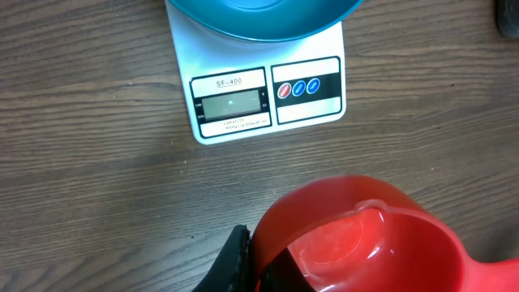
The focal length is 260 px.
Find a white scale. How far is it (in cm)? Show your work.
Location: (265, 88)
Edge pixels: (180, 73), (342, 43)
Span in pixels = sqrt((342 - 180)^2 + (73 - 43)^2) = 165 px
Real span ≈ 15.0 cm
Depth = focal length * real span / span in pixels = 260 * 15.0 / 165 = 23.6 cm
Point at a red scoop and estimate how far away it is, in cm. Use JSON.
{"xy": [368, 243], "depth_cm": 9.8}
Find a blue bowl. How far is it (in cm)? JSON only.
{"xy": [260, 20], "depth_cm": 20.6}
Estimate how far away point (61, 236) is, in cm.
24.9
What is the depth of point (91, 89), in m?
0.23
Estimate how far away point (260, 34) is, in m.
0.18
